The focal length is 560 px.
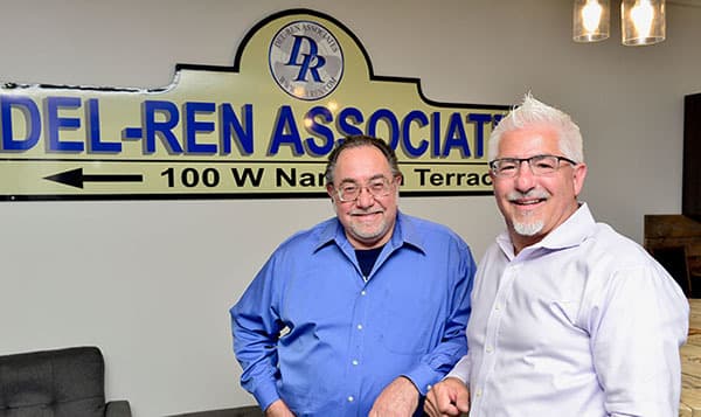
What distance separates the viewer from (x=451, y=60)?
10.6 ft

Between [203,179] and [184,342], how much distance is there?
0.81m

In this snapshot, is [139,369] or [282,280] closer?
[282,280]

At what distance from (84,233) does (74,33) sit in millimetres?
906

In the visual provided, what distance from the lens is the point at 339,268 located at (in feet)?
5.32

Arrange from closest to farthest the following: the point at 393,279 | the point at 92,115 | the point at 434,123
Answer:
the point at 393,279
the point at 92,115
the point at 434,123

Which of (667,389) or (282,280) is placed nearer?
(667,389)

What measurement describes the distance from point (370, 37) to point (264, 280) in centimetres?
179

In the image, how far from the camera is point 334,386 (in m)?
1.53

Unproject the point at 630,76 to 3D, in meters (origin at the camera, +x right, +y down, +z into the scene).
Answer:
(1.83, -0.87, 3.70)

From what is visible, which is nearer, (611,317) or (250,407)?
(611,317)

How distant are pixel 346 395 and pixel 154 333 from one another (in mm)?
1514

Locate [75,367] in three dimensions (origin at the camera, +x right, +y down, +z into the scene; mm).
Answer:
(-1185, 685, 2430)

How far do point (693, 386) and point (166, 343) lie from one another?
2198 millimetres

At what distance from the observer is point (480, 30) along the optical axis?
10.8 ft

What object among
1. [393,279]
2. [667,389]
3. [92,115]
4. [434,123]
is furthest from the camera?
[434,123]

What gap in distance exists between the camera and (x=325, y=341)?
155cm

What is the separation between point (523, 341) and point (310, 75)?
6.81 feet

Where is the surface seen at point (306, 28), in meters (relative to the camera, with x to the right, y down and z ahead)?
(-0.22, -0.92, 2.89)

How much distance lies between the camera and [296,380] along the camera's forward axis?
1.59 m

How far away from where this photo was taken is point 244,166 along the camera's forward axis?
2814mm

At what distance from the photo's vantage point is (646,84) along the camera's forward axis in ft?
12.3

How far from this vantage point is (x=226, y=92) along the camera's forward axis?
9.08ft
